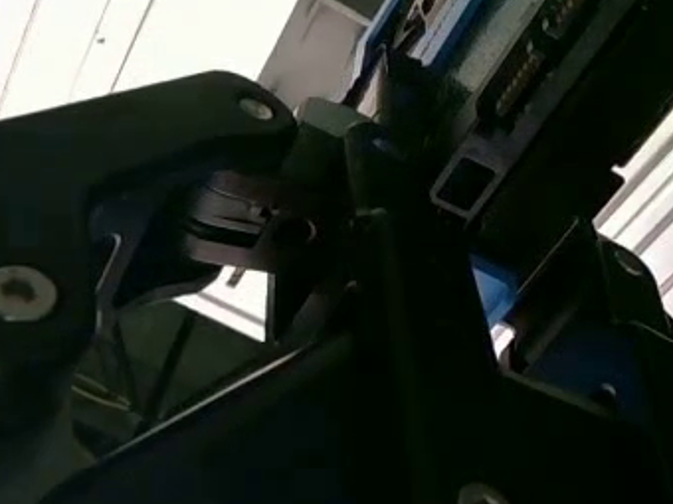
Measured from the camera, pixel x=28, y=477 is 73 mm away.
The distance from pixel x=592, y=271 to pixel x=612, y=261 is 5 mm.
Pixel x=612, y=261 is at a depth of 121 mm.
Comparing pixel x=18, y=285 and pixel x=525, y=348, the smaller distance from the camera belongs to pixel x=18, y=285.
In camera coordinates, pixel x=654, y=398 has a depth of 91 mm.
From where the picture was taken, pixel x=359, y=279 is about 95 mm away.
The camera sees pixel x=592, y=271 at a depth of 119 mm.
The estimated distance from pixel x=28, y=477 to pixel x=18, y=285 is 17 mm.
